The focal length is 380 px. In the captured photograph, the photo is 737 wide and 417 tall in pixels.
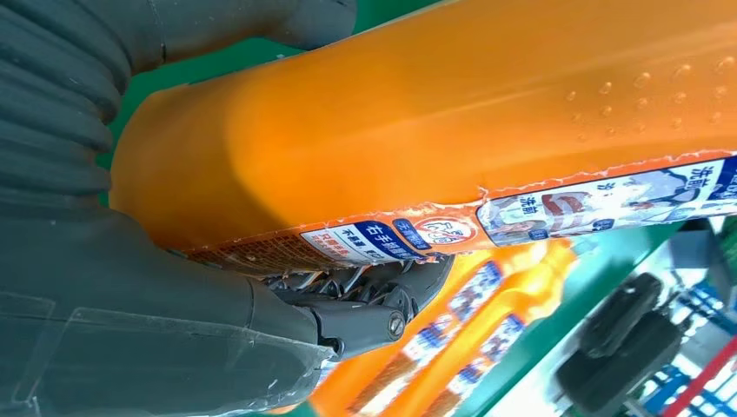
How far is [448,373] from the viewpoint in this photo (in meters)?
0.367

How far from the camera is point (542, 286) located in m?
0.376

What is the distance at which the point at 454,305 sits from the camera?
11.41 inches

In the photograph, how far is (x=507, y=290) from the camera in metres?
0.367

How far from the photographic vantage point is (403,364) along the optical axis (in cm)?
28.9

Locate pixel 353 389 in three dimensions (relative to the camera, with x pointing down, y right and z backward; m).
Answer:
(0.133, -0.010, -0.282)

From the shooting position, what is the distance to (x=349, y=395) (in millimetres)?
283

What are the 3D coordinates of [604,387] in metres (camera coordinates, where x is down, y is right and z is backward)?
(0.358, 0.488, -0.762)

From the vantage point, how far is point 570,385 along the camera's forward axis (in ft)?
2.652

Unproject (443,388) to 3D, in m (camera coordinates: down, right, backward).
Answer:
(0.174, 0.076, -0.369)

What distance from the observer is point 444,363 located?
0.365 m

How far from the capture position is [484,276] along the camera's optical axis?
0.296 m
